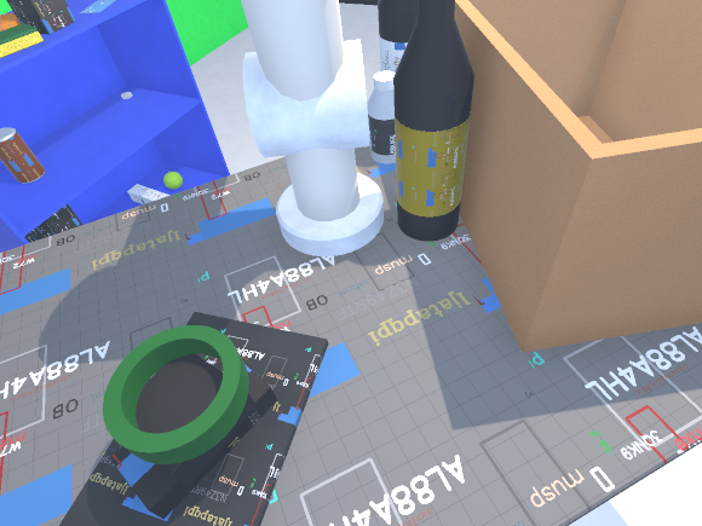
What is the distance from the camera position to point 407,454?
0.37 m

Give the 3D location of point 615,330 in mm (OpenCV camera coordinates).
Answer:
(247, 63, 411)

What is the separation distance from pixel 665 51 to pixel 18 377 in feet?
2.60

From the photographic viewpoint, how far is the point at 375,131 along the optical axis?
61.0cm

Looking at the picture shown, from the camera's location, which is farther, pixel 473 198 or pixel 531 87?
pixel 473 198

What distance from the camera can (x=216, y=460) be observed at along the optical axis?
0.37m

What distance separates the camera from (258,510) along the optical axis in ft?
1.13

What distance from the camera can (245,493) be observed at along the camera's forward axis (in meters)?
0.35

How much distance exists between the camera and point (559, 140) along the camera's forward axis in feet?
0.95

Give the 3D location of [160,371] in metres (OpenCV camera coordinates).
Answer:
(-0.157, 0.090, 0.364)

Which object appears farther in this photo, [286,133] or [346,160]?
[346,160]

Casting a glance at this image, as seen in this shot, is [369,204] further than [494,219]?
Yes

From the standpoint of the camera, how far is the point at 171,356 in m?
0.37

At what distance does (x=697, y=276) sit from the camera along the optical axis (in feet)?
1.19

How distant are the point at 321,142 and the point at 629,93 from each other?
1.401 feet

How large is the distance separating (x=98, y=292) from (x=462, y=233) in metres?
0.45

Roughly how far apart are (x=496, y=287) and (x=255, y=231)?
0.31 metres

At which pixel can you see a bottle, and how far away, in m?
[383,119], 0.591 m
